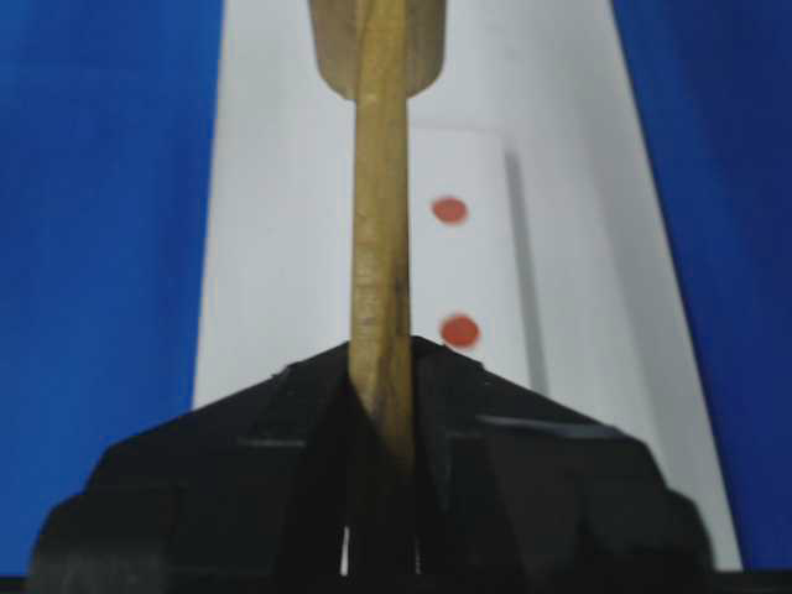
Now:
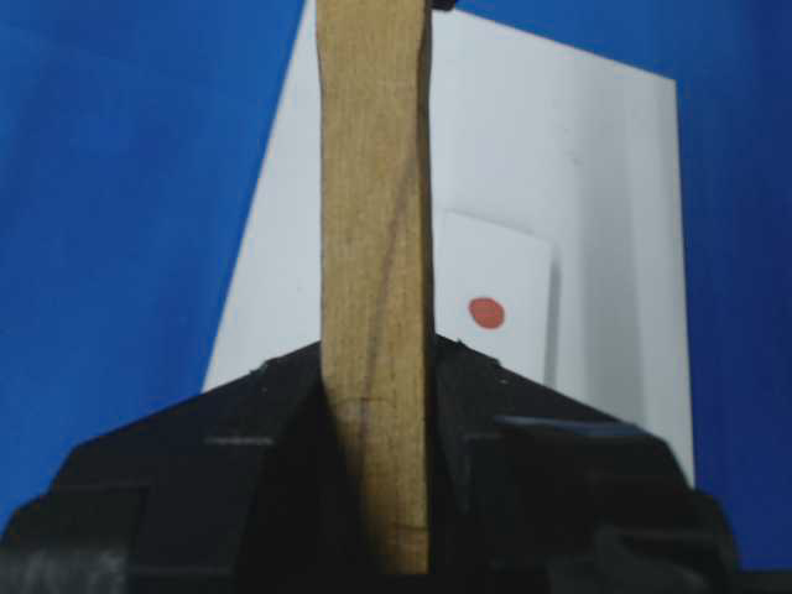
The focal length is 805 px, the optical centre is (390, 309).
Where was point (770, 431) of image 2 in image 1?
[759, 273]
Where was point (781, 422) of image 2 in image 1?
[769, 263]
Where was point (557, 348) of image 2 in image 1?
[531, 235]
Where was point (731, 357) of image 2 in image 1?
[708, 212]
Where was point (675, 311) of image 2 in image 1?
[642, 180]
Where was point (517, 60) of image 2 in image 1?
out of view
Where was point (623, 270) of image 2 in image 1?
[584, 152]
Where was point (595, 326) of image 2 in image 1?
[566, 209]
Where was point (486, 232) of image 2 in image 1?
[438, 139]
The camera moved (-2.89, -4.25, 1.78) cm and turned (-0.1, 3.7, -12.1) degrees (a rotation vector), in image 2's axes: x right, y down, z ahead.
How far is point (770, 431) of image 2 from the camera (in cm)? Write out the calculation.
Match in image 1: (759, 273)
Lens distortion: small
Corrected for the turn = (759, 273) rotated by (0.1, -3.7, 12.1) degrees = (698, 343)
Disparity in y = 343 - 431 = -88 px
Pixels from centre = 343 - 309 = 34 px
Depth = (focal length * move down - pixels from centre * move ahead) / disparity = (805 * (-4.25) - 34 * 1.78) / (-88) = (-3421.25 - 60.52) / (-88) = -3481.77 / (-88) = 39.6 cm
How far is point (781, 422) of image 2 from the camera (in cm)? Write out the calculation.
Match in image 1: (769, 263)
Lens distortion: small
Corrected for the turn = (769, 263) rotated by (0.1, -3.7, 12.1) degrees = (709, 336)
Disparity in y = 336 - 422 = -86 px
Pixels from centre = 336 - 309 = 27 px
Depth = (focal length * move down - pixels from centre * move ahead) / disparity = (805 * (-4.25) - 27 * 1.78) / (-86) = (-3421.25 - 48.06) / (-86) = -3469.31 / (-86) = 40.3 cm
